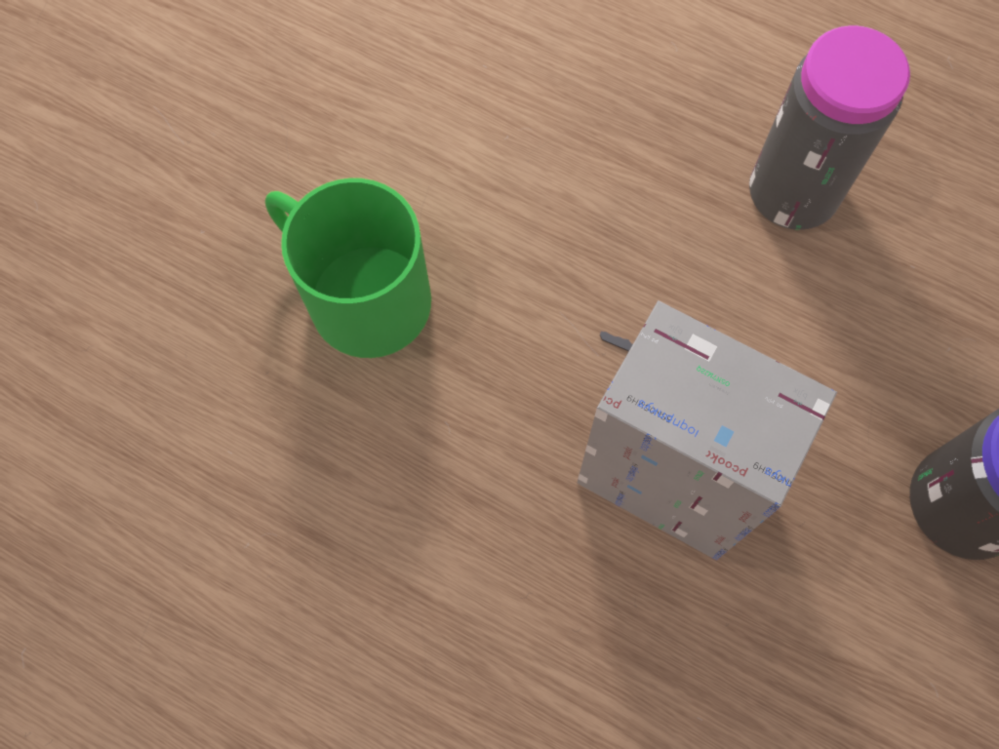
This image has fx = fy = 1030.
Input: Could you tell me the width of the jar at pixel (828,126)? Answer in a sentence.
Output: From the image, the width of the jar at pixel (828,126) is estimated at 6.4 cm.
Input: Say which is nearer to the lens: the box at pixel (700,432) or the mug at pixel (354,261). Answer in a sentence.
Output: Measured from the camera, the closer of the box at pixel (700,432) and the mug at pixel (354,261) is the box.
Input: Tell me how far into the scene the jar at pixel (828,126) sits, measured from the camera. Answer in a sentence.
Output: The estimated depth of the jar at pixel (828,126) from the camera is 61.2 cm.
Input: The mug at pixel (354,261) is how far from the box at pixel (700,432)? Answer in a sentence.
Output: The direct distance between the box at pixel (700,432) and the mug at pixel (354,261) works out to 31.2 cm.
